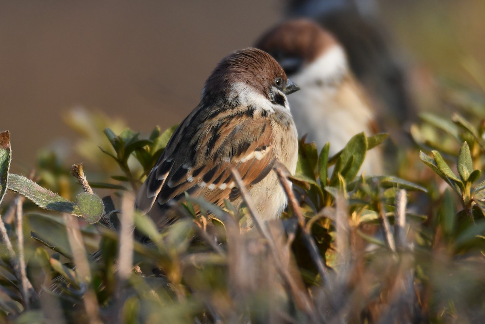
the brown branch at (x=301, y=222) distance from viewpoint - 25 cm
the fuzzy leaf at (x=41, y=195) distance from viewpoint - 28 cm
point (x=234, y=77) distance from viewpoint - 41 cm
